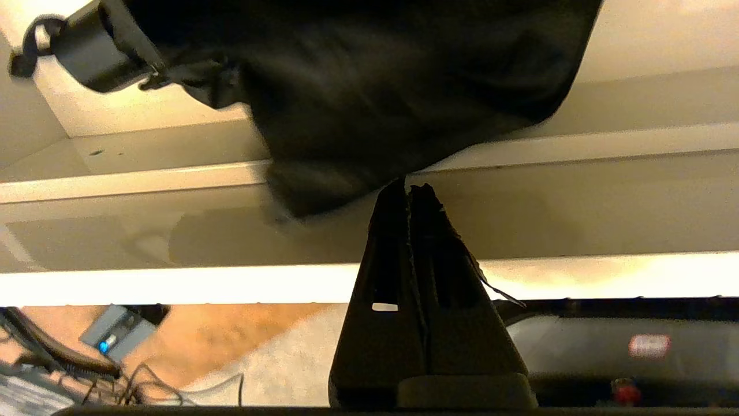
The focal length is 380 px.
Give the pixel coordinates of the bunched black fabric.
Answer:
(369, 98)

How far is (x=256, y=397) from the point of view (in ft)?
3.425

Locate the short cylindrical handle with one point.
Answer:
(95, 55)
